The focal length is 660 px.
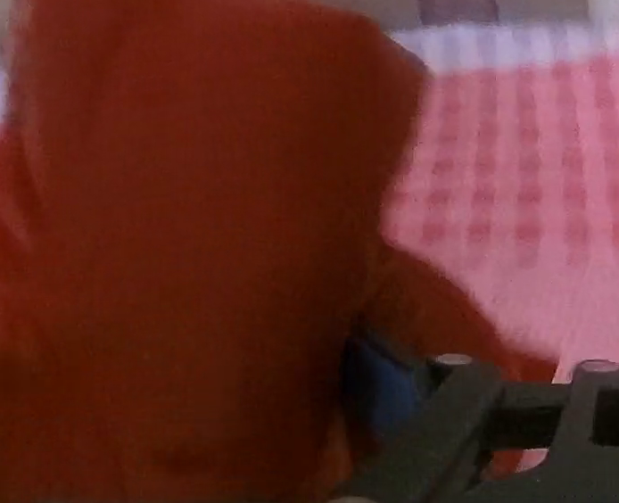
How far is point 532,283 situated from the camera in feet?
1.047

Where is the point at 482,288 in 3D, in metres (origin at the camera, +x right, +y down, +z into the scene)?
(0.086, 0.019, 0.326)

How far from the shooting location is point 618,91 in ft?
1.247

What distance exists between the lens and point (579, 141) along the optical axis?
369mm

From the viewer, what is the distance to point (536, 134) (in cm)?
38.3

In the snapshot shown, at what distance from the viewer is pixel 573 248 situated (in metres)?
0.324

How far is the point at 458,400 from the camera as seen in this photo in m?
0.084

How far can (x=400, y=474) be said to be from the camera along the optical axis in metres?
0.071

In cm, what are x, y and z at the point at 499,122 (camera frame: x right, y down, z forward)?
(11.9, -7.5, 40.0)

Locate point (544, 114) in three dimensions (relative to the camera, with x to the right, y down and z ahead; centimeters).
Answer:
(14.8, -7.9, 39.1)

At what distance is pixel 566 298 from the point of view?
1.005 feet

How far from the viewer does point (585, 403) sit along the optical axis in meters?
0.083
